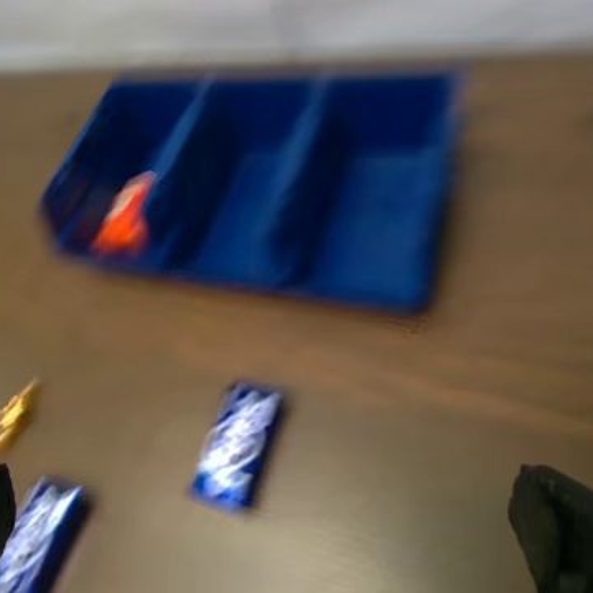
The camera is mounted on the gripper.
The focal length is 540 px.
Operator: A person stands opposite the camera, facing it. Is 'reach right from the blue rectangular mint pack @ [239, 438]' the right advice for getting the blue candy packet @ [51, 516]?
Robot: yes
Operator: Of two statements, 'the blue candy packet @ [51, 516] is left of the centre' and 'the blue candy packet @ [51, 516] is right of the centre', which is false, the first or the second?
Robot: the second
